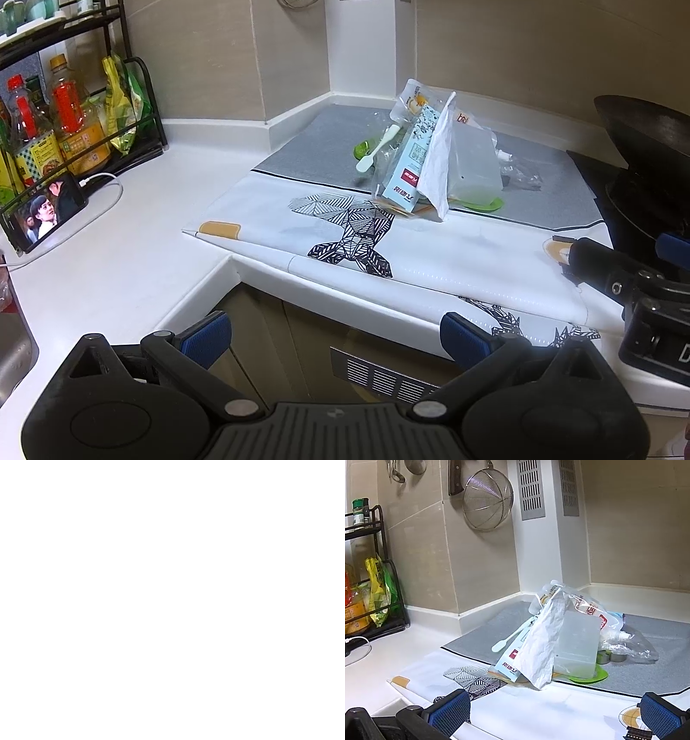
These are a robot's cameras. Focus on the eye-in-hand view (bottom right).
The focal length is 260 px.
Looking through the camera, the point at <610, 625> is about 18in away.
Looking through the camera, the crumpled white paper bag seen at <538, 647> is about 15in away.
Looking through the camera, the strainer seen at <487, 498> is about 23in away.
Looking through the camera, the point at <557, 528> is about 25in away.
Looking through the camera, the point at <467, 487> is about 22in away.
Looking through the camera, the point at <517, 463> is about 26in away.
